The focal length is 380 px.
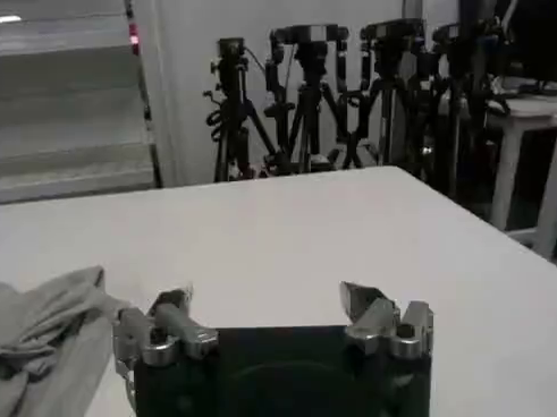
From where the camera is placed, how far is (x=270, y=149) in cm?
126.3

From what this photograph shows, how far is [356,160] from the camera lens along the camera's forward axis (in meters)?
1.378

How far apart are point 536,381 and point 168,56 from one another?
152.2 cm

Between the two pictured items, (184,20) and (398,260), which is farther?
(184,20)

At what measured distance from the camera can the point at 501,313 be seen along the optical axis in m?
0.323

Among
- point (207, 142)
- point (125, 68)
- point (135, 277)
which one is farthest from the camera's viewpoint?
point (207, 142)

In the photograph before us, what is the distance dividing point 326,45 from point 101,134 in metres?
0.844

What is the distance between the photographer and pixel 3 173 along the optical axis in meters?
1.109

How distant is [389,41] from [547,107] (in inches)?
22.45

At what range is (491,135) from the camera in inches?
50.87

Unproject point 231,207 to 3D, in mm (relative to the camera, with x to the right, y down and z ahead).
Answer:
(-72, -1, 581)

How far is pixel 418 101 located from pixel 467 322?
1.087 m

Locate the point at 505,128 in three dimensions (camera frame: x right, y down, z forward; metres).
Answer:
(0.767, -0.270, 1.305)

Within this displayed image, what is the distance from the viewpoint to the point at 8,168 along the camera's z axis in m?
1.173

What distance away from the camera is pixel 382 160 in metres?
1.308

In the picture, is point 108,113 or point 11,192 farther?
point 108,113

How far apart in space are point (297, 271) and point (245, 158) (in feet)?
2.455

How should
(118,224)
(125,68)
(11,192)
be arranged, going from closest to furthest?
1. (118,224)
2. (11,192)
3. (125,68)

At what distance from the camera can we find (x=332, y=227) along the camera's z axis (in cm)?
49.8

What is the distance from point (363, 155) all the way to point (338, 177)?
82.4cm

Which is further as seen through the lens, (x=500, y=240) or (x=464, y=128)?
(x=464, y=128)

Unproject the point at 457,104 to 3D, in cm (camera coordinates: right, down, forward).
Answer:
(61.0, -35.3, 131.0)

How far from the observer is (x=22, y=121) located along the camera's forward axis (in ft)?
4.171
